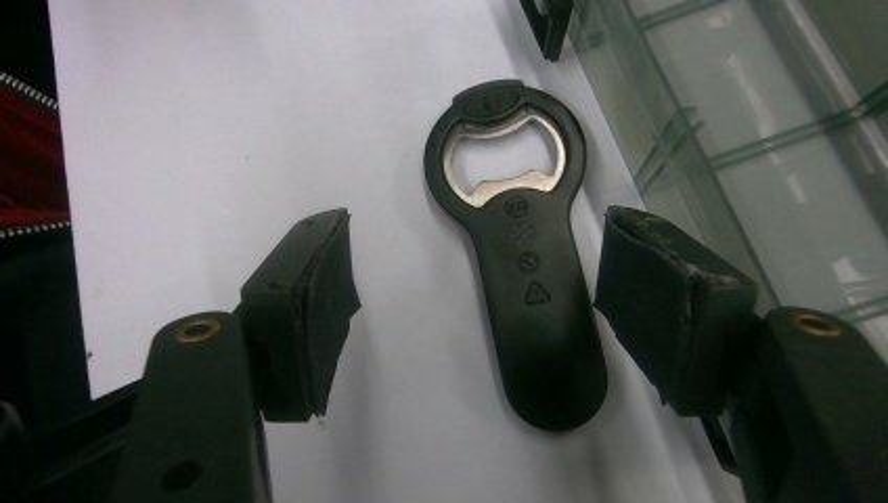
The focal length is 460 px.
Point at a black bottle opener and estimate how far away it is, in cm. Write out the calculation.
Pixel: (514, 214)
Opposite edges: (498, 82), (529, 422)
Size in pixels = √((529 − 498)² + (422 − 82)²) = 341 px
Real size ≈ 9.7 cm
Distance = focal length × real size / size in pixels = 460 × 9.7 / 341 = 13.1 cm
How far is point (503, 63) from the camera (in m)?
0.144
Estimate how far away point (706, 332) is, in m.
0.070
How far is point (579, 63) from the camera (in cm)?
13.8
